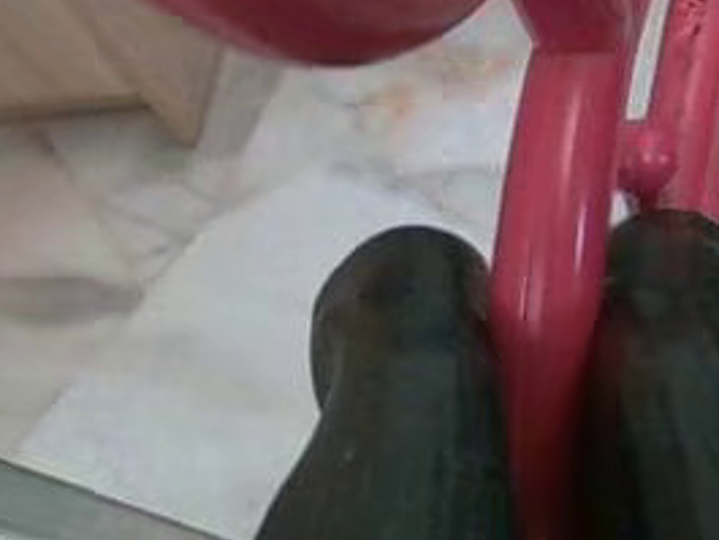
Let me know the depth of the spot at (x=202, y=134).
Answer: approximately 107.4 centimetres
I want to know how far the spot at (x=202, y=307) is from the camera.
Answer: approximately 98.4 centimetres
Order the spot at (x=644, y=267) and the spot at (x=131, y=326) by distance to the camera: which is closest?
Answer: the spot at (x=644, y=267)
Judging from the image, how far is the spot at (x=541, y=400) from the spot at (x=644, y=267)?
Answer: approximately 1.3 centimetres
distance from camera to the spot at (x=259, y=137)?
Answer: approximately 106.3 centimetres
